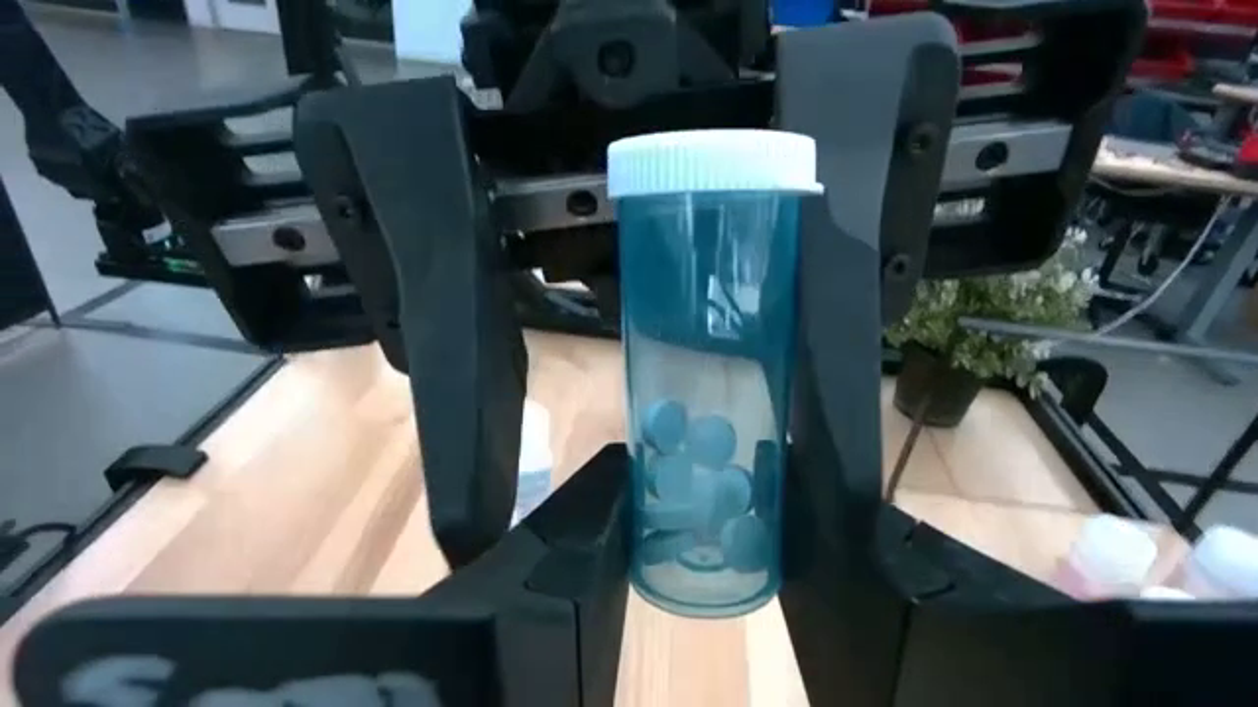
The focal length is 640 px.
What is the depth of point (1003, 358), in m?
0.498
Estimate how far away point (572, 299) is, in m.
0.700
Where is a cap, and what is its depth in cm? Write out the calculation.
Pixel: (1115, 548)
Edges: (1099, 582), (1130, 521)
Apparent size = sqrt((1130 - 1099)^2 + (582 - 521)^2) = 68 px
Actual size: about 3.7 cm
Distance from the camera = focal length * actual size / apparent size = 640 * 3.7 / 68 = 34.8 cm
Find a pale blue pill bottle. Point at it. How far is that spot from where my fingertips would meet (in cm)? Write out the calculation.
Where the fingertips would meet: at (693, 464), depth: about 10.9 cm
Pale blue pill bottle: at (710, 187), depth: about 8.0 cm
Forward = object depth - fingertip depth = 8.0 - 10.9 = -2.9 cm
Right of the fingertips: about -0.1 cm
Down from the fingertips: about -4.0 cm
Distance = sqrt(forward^2 + right^2 + down^2) = sqrt((-2.9)^2 + (-0.1)^2 + (-4.0)^2) = 4.9 cm
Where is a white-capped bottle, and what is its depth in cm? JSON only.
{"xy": [535, 470], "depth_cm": 41.4}
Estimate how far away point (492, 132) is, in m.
0.122
